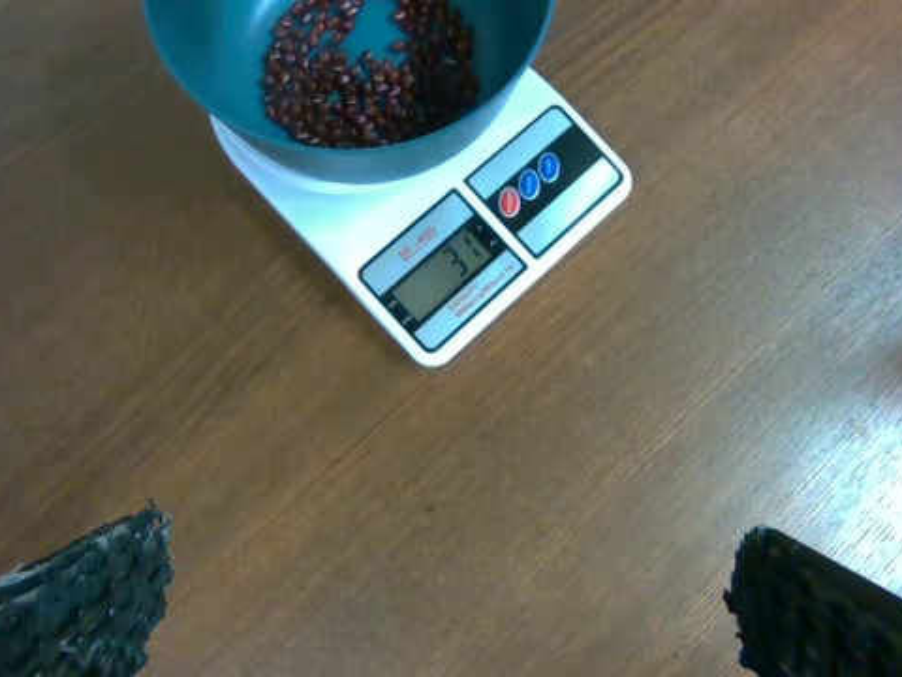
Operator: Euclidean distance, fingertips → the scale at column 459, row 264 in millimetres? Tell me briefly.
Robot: That's about 226 millimeters.
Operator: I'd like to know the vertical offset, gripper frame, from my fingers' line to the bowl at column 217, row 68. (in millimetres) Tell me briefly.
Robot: It's 61 millimeters up.
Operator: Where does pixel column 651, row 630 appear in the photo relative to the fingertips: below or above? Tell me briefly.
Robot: In the photo, pixel column 651, row 630 is below the fingertips.
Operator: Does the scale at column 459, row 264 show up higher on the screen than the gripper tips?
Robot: Yes.
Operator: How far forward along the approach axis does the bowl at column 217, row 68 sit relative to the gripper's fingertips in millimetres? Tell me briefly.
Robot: 234 millimeters in the pointing direction.
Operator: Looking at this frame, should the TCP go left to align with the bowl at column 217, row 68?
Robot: yes
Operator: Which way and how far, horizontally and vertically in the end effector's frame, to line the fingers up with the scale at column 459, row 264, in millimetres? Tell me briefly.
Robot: It's 1 millimeter left and 30 millimeters down.
